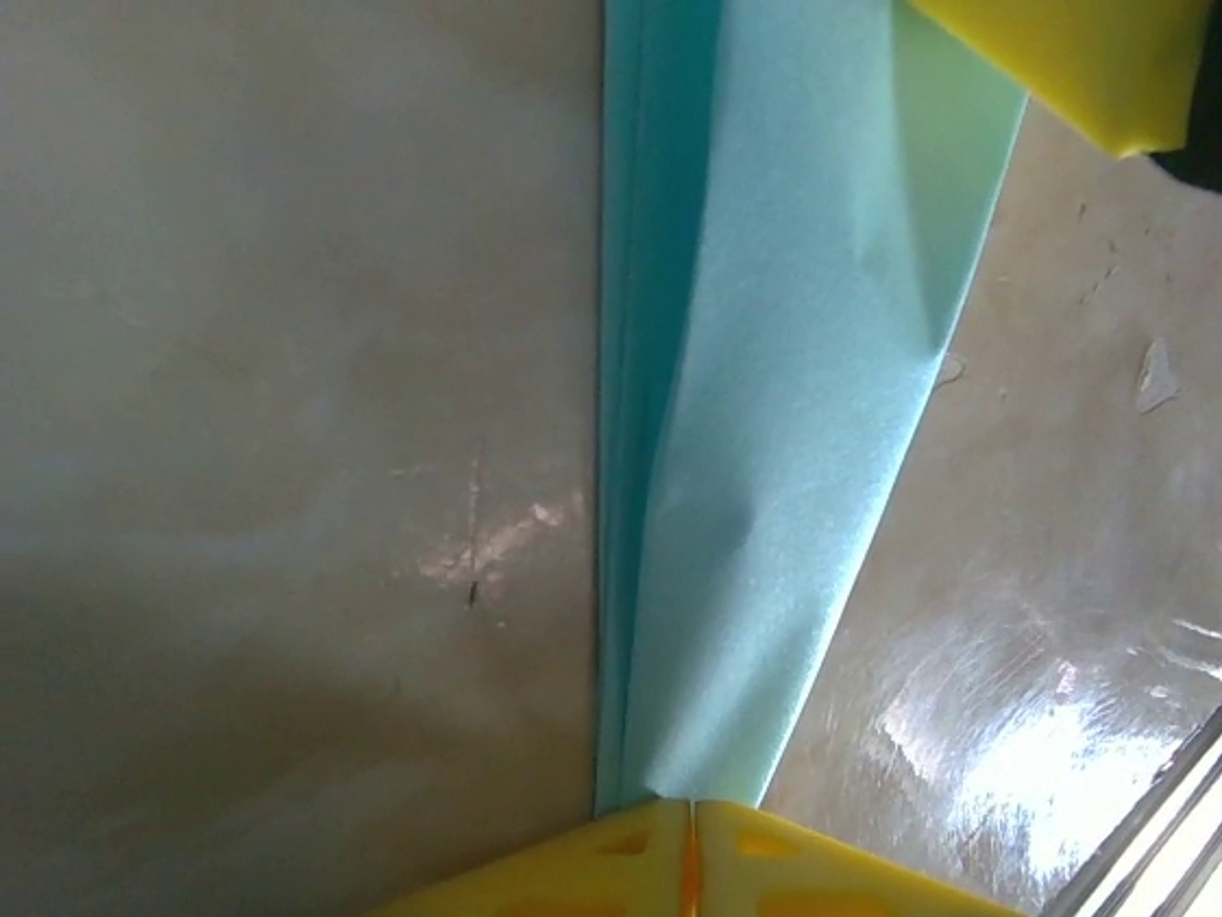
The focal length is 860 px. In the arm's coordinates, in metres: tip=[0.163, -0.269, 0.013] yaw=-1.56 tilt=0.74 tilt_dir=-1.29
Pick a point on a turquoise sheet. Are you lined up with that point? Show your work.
Turquoise sheet: at (807, 151)
Spot straight below the gripper: (677, 833)
Error right in the picture: about 0.013 m
Error up in the picture: about 0.071 m
Picture right, in the arm's axes = (cos(yaw), sin(yaw)) = (cos(-1.56), sin(-1.56)) = (0.011, -1.000)
Picture up, in the arm's axes = (-sin(yaw), cos(yaw)) = (1.000, 0.011)
Move = error right * picture right + error up * picture up = 0.013 * (0.011, -1.000) + 0.071 * (1.000, 0.011) = (0.071, -0.012) m
Target = tip + move = (0.163, -0.269) + (0.071, -0.012) = (0.234, -0.281) m
Length of the move = sqrt(0.071^2 + (-0.012)^2) = 0.072 m
Lined up (within 0.02 m)? 0.072 >= 0.02, so no
